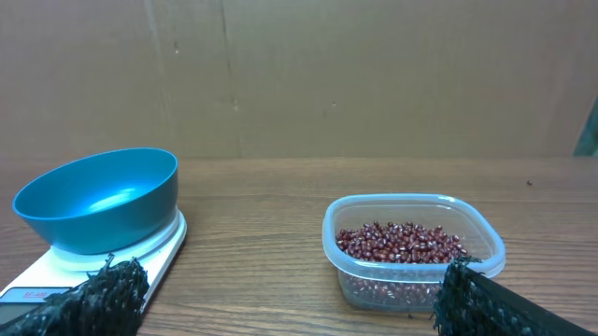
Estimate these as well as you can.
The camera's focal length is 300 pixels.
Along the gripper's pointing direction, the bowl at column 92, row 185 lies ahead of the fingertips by 286 millimetres.
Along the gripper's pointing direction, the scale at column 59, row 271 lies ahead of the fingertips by 177 millimetres.
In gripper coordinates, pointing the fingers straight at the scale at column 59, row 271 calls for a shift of 260 millimetres left and 169 millimetres down.
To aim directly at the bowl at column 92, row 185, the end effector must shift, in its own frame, down.
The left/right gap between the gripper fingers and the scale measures 260 millimetres left.
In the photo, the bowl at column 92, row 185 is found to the left of the gripper.
